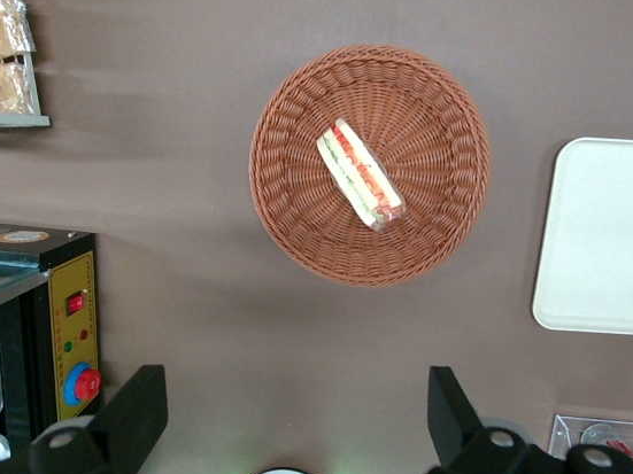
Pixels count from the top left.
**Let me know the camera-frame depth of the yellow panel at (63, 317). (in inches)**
23.2 inches.

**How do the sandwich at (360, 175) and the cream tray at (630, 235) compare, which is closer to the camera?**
The sandwich.

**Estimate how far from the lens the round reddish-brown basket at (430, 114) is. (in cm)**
55.9 centimetres.

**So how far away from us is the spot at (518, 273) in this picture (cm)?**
61.1 centimetres.

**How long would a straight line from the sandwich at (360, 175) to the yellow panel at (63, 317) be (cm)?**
42.5 centimetres.

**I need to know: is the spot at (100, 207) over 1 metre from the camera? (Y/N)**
N.

